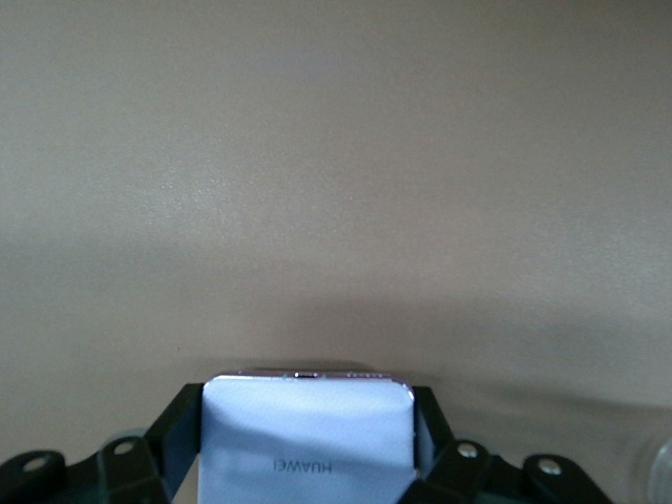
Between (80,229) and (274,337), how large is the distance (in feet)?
0.313

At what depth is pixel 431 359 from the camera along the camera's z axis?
16.2 cm

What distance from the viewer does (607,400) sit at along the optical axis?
0.518ft

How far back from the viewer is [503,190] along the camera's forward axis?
16.2 cm

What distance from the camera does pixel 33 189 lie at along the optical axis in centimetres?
17.4

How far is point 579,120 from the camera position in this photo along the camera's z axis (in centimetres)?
16.1

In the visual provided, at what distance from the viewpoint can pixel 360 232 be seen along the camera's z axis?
165 millimetres

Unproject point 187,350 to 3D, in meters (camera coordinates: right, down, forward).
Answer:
(-0.063, 0.040, 0.168)

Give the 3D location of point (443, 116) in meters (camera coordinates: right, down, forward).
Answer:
(0.043, -0.056, 0.164)

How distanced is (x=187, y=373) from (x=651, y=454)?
0.187 m

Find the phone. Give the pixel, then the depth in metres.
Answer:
(305, 437), 0.134 metres

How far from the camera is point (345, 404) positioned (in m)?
0.135

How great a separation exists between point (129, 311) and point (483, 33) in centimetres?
18.6

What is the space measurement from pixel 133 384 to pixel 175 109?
0.117 meters

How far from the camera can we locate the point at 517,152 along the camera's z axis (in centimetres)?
16.2
